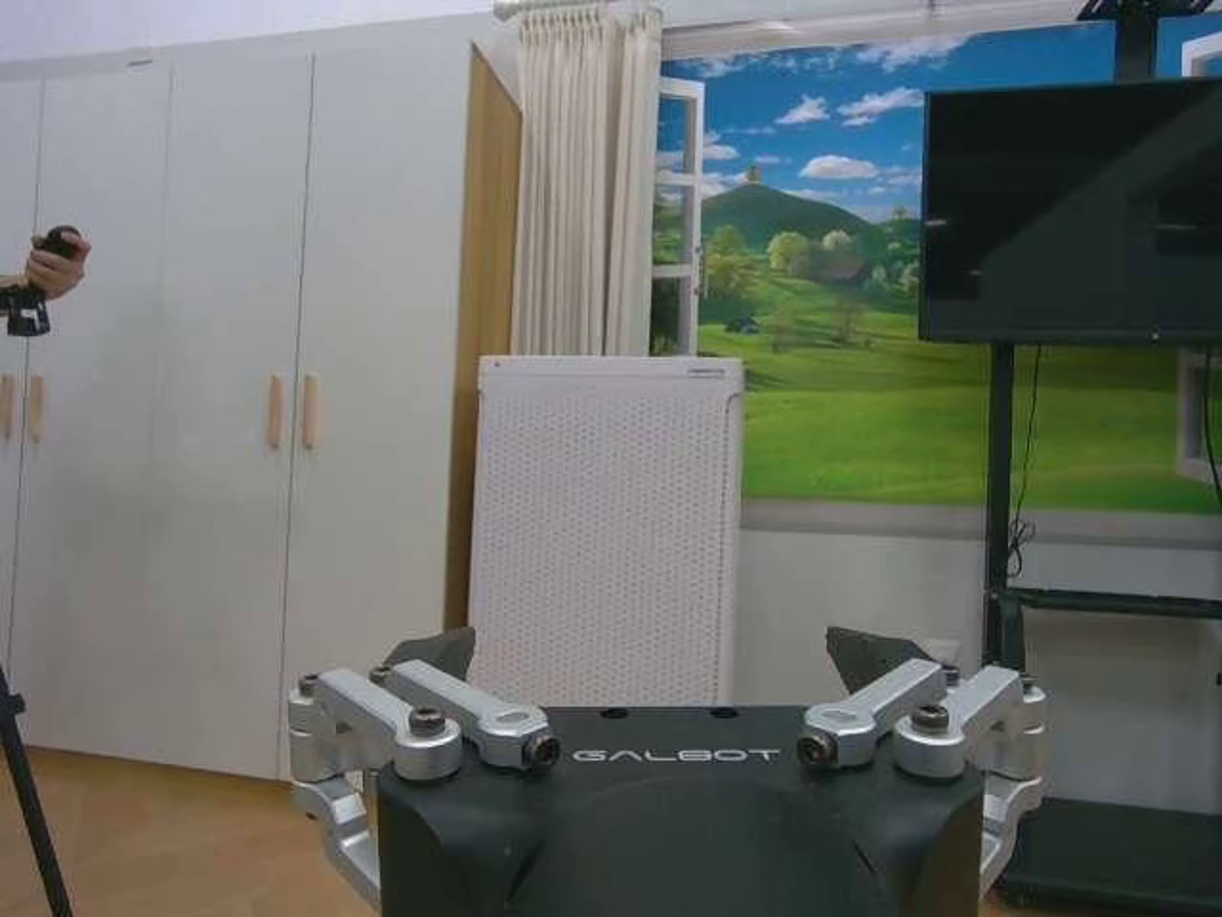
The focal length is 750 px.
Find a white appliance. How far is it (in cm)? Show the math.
Location: (608, 526)
Endpoints: (474, 524), (737, 536)
Size in pixels = sqrt((737 - 474)^2 + (536 - 524)^2) = 263 px
Physical size ≈ 53.9 cm
Depth = focal length * physical size / size in pixels = 750 * 53.9 / 263 = 153.7 cm
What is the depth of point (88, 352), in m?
1.811
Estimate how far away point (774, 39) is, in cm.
196.5
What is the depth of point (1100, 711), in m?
1.786
